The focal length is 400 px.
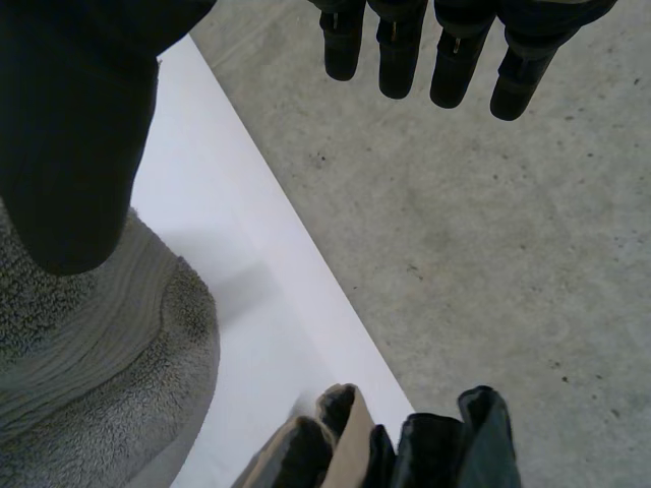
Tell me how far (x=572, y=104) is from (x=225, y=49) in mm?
476

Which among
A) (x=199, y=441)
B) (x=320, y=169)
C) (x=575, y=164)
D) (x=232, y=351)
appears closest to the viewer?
(x=199, y=441)

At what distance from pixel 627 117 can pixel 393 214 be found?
0.979 ft

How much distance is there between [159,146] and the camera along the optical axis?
36.9cm

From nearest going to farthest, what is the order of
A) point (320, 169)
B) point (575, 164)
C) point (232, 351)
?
1. point (232, 351)
2. point (575, 164)
3. point (320, 169)

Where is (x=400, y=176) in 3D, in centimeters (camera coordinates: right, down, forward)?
(10.8, -8.9, 55.4)

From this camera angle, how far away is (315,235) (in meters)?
0.603

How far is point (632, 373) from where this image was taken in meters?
0.514

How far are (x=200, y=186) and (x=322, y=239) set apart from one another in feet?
0.799

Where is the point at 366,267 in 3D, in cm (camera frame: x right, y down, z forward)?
(6.6, 4.0, 59.0)

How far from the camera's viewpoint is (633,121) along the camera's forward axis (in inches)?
18.45

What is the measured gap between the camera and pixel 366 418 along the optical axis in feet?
0.885

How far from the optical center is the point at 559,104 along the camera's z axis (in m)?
0.486

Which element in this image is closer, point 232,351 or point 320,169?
point 232,351

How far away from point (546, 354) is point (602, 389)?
0.082m

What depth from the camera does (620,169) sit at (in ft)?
1.576

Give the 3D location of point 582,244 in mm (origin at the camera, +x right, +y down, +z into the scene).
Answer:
(331, 5, 505)

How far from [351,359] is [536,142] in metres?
0.357

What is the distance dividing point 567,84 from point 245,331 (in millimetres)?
471

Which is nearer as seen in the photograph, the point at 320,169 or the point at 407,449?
the point at 407,449

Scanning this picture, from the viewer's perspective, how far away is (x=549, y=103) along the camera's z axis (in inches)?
19.27

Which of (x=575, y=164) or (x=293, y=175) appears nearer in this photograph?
(x=575, y=164)

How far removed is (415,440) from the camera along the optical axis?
27.7cm
